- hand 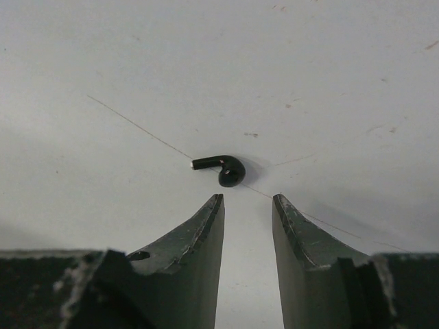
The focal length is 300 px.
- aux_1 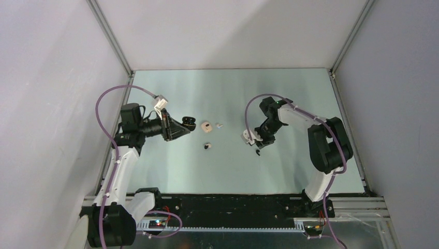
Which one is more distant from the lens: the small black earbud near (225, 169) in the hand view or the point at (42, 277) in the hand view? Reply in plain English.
The small black earbud near (225, 169) in the hand view, I'd say.
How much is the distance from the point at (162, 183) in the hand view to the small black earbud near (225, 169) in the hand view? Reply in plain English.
They're about 1.6 inches apart.
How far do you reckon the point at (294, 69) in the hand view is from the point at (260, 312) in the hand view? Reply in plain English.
That's roughly 6.7 inches.
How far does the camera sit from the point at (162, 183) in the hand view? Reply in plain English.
7.3 inches.
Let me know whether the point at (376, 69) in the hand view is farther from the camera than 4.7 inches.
Yes
